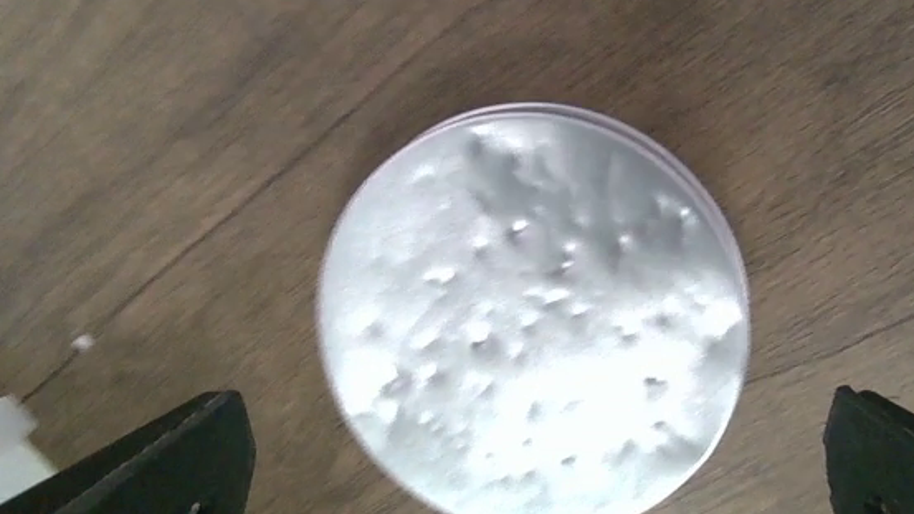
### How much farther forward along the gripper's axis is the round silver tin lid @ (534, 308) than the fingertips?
About 31 mm, forward only.

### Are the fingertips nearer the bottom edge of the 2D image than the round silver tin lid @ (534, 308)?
Yes.

